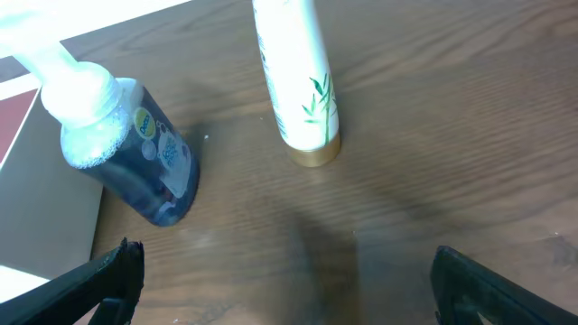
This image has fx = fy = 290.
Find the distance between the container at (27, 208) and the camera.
~8.2 in.
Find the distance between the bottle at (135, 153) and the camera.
~7.7 in.
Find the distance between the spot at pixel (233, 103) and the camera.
~12.9 in.
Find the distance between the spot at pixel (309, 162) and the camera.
~9.7 in.
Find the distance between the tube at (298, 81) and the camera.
~7.2 in.
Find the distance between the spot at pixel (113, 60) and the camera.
~17.9 in.
